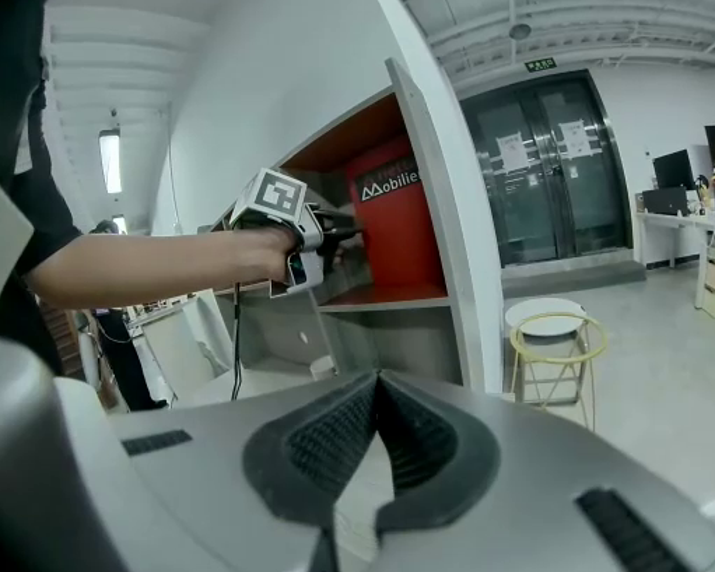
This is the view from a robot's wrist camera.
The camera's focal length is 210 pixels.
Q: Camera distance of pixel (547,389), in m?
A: I'd estimate 0.822 m.
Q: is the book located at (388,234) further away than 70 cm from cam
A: no
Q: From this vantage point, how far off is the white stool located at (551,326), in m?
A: About 0.905 m.
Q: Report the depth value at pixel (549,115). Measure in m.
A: Approximately 1.524 m.
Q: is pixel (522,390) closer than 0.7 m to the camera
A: no
